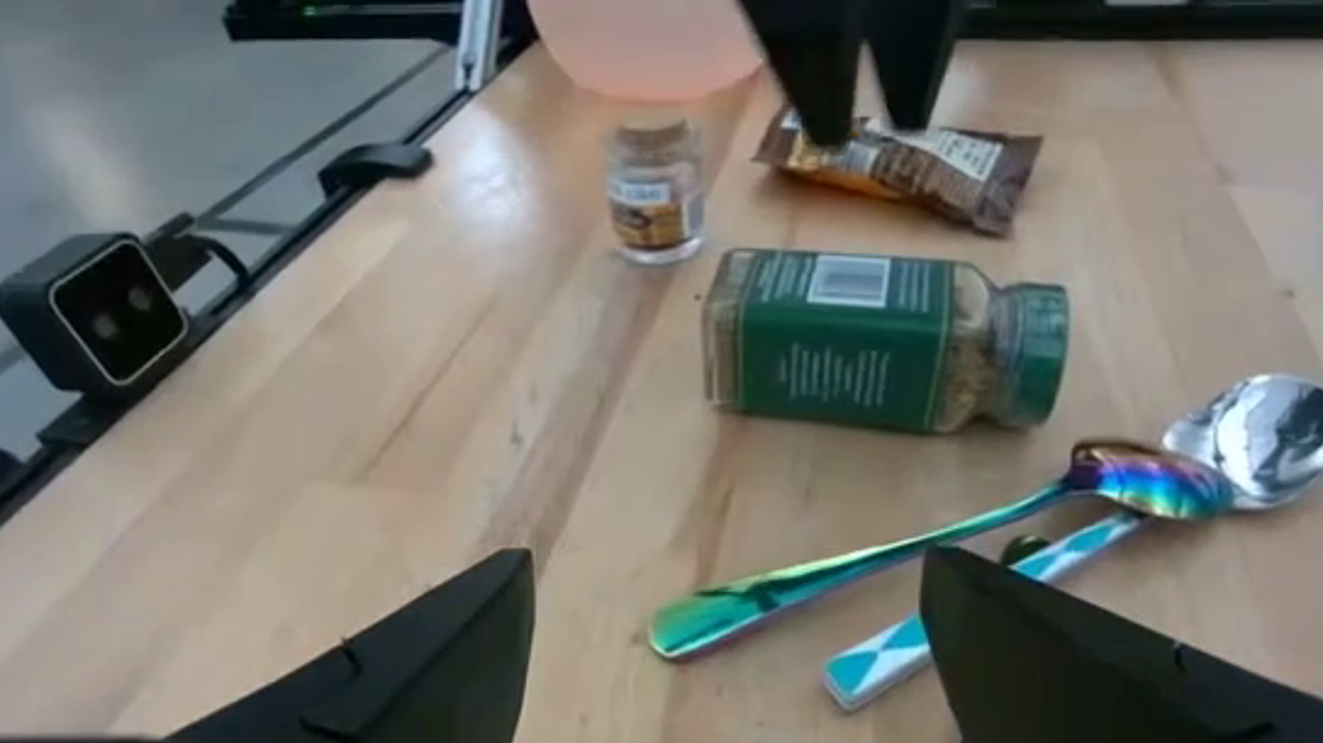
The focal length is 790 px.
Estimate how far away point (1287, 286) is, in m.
0.297
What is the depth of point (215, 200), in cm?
236.7
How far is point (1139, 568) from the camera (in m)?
0.210
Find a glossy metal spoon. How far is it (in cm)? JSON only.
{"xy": [1158, 483], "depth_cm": 20.8}
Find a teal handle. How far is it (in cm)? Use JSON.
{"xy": [719, 612], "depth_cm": 20.3}
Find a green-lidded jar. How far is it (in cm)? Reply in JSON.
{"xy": [885, 342], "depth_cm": 23.2}
